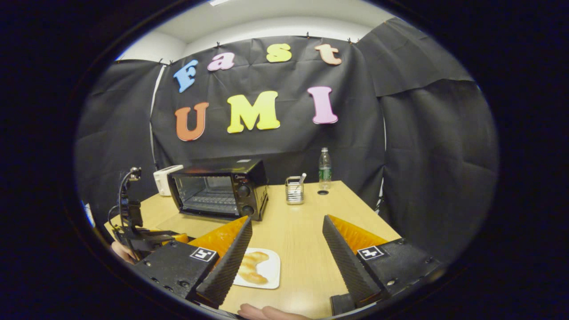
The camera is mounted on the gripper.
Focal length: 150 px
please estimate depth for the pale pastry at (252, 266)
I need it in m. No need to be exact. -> It's 0.22 meters away.
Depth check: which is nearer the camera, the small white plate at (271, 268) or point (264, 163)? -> The small white plate at (271, 268) is closer.
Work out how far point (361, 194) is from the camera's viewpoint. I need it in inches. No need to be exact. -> About 34 inches from the camera.
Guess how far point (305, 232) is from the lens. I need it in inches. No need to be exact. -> 14 inches or so.
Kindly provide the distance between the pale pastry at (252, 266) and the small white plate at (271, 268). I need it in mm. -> Around 40 millimeters, point to point.
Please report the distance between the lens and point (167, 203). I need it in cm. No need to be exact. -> Depth: 50 centimeters.
